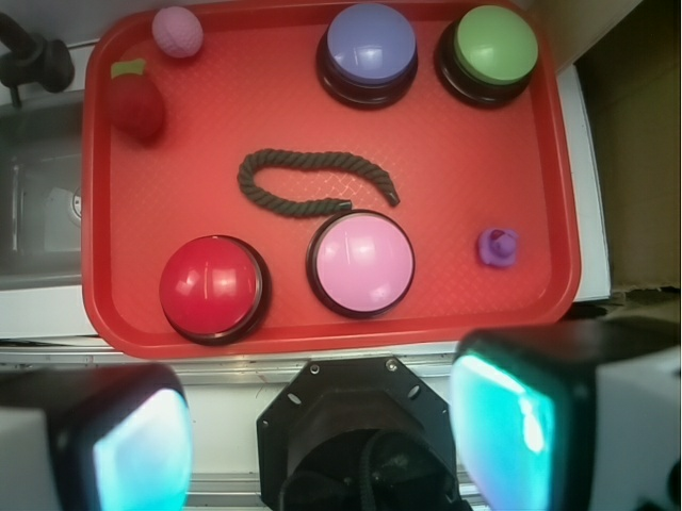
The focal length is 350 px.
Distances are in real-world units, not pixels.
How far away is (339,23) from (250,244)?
0.191 meters

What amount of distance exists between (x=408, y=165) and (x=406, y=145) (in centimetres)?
1.8

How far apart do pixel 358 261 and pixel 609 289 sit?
0.782 ft

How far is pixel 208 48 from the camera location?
0.299m

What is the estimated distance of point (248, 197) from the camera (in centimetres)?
28.8

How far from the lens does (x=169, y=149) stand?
0.961 ft

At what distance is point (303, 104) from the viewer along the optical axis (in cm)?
29.8

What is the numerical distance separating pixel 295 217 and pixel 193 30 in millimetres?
172

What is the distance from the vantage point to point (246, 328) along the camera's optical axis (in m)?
0.257

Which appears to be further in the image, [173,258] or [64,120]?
[64,120]

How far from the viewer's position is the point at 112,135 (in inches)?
11.50

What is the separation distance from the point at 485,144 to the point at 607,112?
5.13 inches

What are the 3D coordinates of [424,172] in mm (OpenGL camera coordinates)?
(86, 75, -298)

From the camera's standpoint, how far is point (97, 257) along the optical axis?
0.276 m

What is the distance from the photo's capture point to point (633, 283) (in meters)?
0.291

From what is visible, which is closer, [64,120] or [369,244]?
[369,244]

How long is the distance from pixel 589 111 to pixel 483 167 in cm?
13.4

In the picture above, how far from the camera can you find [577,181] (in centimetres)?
30.9

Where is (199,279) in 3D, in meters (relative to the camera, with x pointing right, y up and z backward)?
(-0.087, -0.013, -0.245)

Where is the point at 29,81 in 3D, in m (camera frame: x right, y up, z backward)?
(-0.262, 0.160, -0.282)
